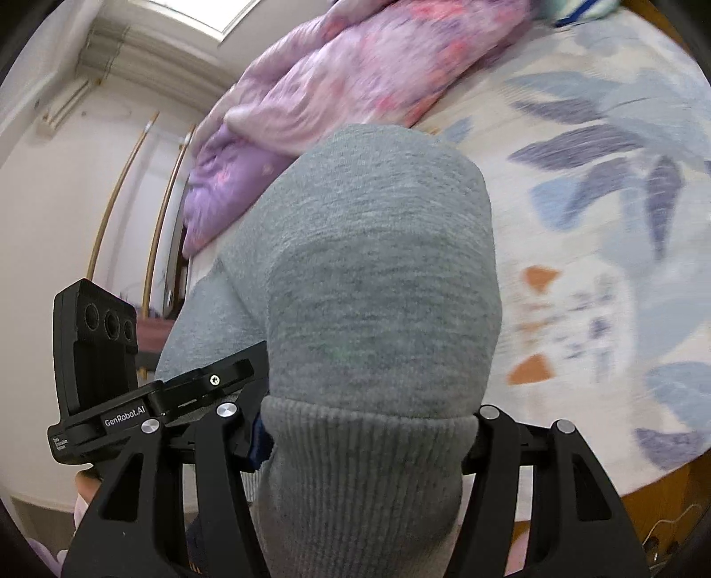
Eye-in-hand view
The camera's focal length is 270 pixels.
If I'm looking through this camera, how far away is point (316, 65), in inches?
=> I'd estimate 21 in.
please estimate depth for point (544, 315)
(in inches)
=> Roughly 11 in.
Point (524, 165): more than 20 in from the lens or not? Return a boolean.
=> false
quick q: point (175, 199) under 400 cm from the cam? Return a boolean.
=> true
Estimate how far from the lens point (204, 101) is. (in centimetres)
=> I'd say 220 cm.
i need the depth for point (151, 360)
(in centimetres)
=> Maybe 132 cm.
